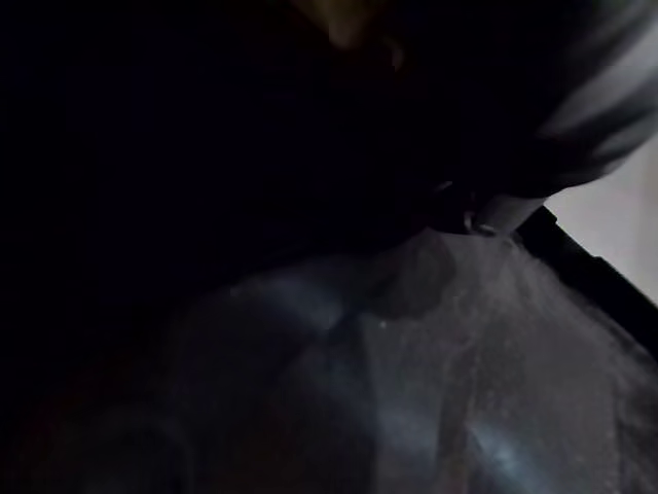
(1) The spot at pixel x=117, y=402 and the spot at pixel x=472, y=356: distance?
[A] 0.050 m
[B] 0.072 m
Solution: [B]
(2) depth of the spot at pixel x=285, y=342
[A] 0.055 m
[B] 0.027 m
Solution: [A]
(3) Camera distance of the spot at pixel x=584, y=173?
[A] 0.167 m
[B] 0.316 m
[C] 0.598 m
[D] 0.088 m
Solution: [D]
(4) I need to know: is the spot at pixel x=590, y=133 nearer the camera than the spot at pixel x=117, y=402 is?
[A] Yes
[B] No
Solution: [B]
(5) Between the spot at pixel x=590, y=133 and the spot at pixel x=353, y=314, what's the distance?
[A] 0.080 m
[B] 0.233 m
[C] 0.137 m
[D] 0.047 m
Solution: [A]
